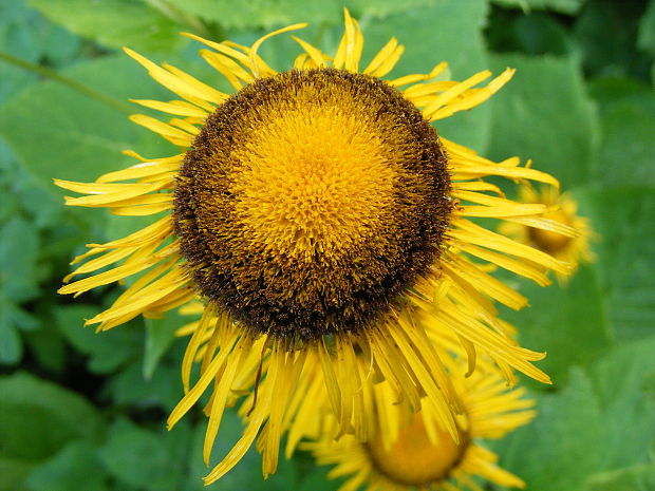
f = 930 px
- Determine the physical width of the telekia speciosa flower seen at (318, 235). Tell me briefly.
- The telekia speciosa flower seen at (318, 235) is roughly 0.063 m across.
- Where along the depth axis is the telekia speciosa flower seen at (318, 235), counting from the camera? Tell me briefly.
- The depth of the telekia speciosa flower seen at (318, 235) is 0.107 m.
